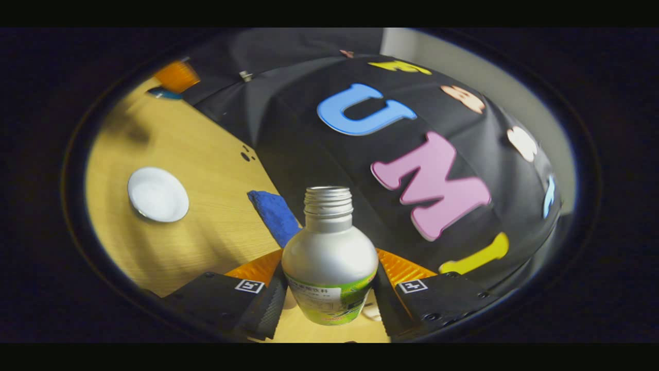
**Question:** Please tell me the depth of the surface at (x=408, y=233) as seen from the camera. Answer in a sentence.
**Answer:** I'd say 459 millimeters.

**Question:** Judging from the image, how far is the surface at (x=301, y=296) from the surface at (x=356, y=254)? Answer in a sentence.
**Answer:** They're about 52 millimeters apart.

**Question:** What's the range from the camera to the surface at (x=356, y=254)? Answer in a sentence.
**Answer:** It's about 85 millimeters away.

